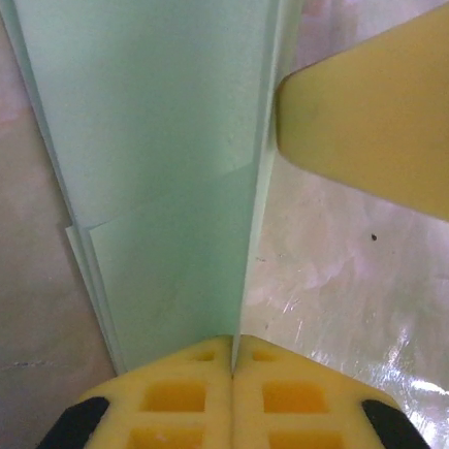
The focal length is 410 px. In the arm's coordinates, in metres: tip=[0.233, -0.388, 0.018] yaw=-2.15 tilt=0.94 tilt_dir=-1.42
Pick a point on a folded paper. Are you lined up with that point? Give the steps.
Folded paper: at (156, 145)
Going straight down, the gripper lands at: (220, 328)
Offset right in the image ≈ -0.020 m
Offset up in the image ≈ 0.041 m
Image right, in the arm's axes = (cos(yaw), sin(yaw)) = (cos(-2.15), sin(-2.15)) = (-0.547, -0.837)
Image up, in the arm's axes = (-sin(yaw), cos(yaw)) = (0.837, -0.547)
Move = offset right · image right + offset up · image up = -0.020 · (-0.547, -0.837) + 0.041 · (0.837, -0.547) = (0.045, -0.006) m
New position = tip + move = (0.233, -0.388) + (0.045, -0.006) = (0.278, -0.394) m
Distance to move = √(0.045² + (-0.006)²) = 0.045 m
Lined up (within 0.02 m)? 0.045 ≥ 0.02, so no
